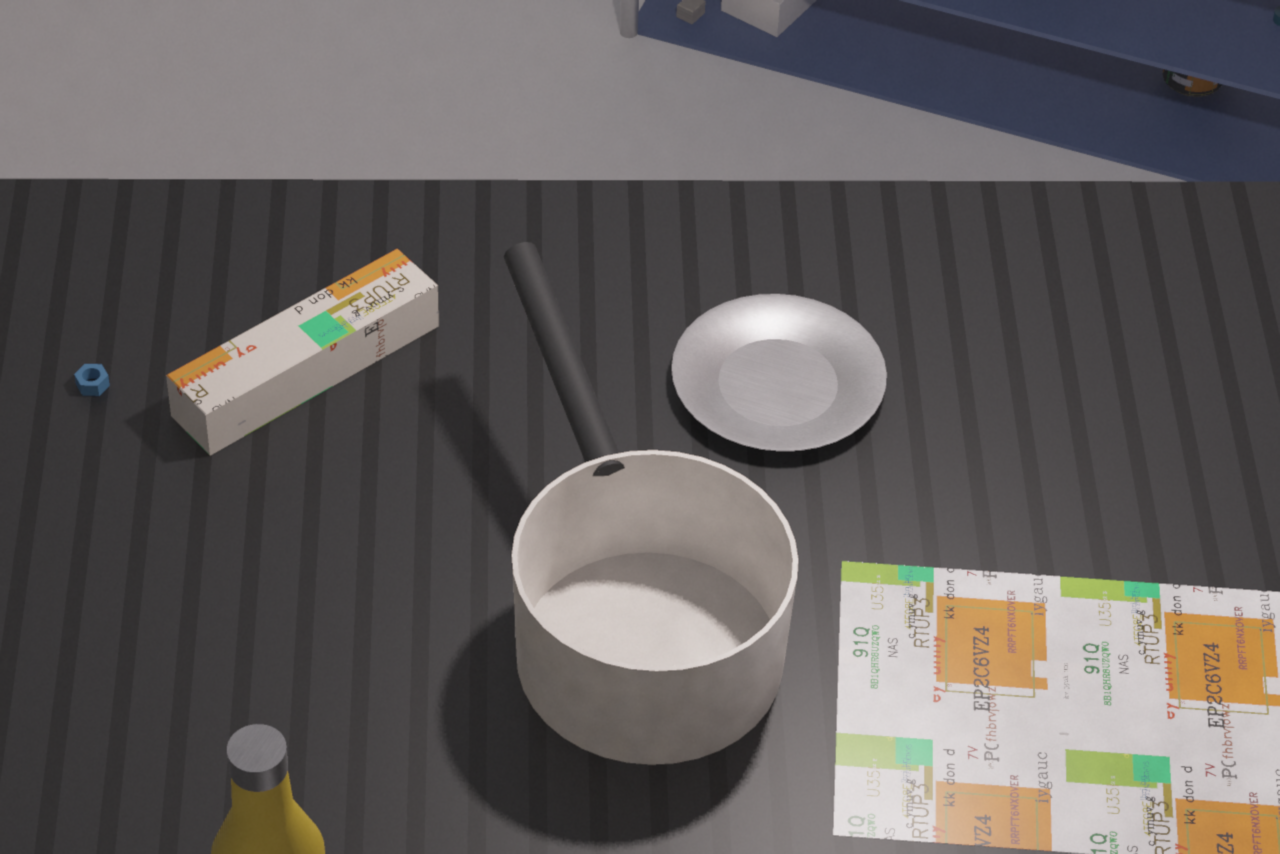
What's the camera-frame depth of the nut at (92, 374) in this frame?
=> Roughly 2.0 meters from the viewpoint.
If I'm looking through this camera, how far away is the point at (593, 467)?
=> Somewhere near 1.9 meters.
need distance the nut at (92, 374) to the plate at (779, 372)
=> It's about 0.5 meters.
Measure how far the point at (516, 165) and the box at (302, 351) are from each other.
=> I get 1.2 meters.
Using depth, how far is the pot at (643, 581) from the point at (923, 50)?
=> roughly 1.5 meters
